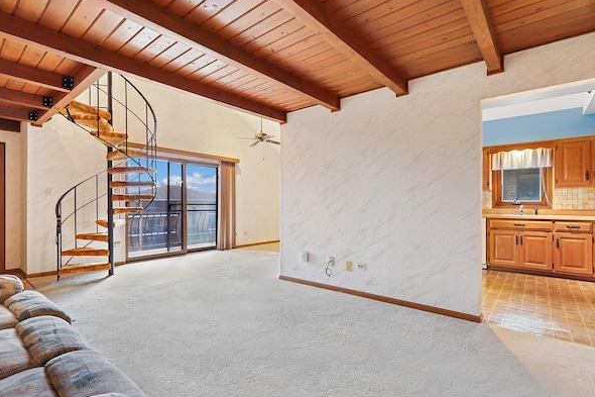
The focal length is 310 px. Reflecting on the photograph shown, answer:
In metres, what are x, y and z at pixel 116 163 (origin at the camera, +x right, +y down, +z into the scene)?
(-3.43, -0.67, 5.74)

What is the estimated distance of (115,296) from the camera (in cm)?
379

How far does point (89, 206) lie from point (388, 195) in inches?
198

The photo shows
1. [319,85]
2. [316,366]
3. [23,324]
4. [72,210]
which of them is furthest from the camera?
[72,210]

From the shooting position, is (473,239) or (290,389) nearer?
(290,389)

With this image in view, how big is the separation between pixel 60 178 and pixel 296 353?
4976mm

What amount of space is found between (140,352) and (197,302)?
3.93 ft

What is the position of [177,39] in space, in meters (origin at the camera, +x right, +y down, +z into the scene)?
(-0.91, -1.20, 2.33)

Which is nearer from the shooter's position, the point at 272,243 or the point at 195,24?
the point at 195,24

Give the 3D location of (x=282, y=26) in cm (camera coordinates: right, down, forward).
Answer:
(-12, -135, 244)

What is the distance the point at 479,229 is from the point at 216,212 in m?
6.04

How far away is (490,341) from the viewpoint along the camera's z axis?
2638 mm

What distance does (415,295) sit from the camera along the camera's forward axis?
3.46 m

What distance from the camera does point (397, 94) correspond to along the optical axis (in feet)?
11.8

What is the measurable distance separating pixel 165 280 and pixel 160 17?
3.66 metres

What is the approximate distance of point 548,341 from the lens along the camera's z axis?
8.63 ft

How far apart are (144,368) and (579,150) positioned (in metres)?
6.41

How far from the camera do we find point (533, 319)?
10.3ft

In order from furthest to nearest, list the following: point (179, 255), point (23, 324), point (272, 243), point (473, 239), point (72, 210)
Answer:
point (272, 243), point (179, 255), point (72, 210), point (473, 239), point (23, 324)

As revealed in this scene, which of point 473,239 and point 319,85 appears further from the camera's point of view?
point 319,85

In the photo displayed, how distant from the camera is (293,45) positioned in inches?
109

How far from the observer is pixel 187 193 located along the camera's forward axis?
7076mm

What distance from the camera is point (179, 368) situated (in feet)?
7.04
